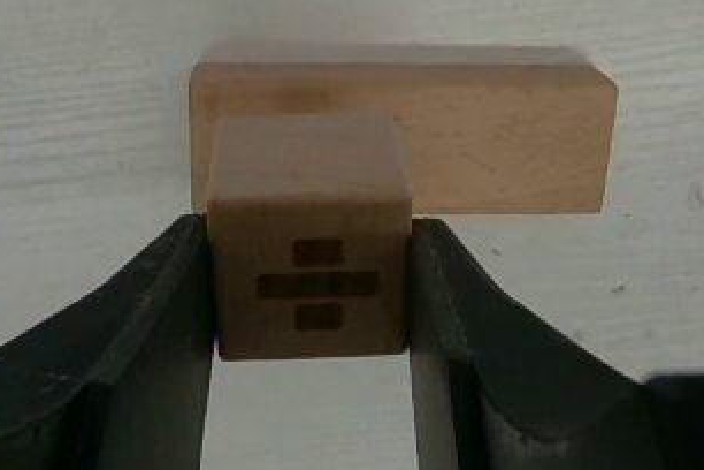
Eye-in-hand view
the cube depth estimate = 13.1 centimetres.
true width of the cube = 2.9 centimetres.
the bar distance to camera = 19.0 centimetres.
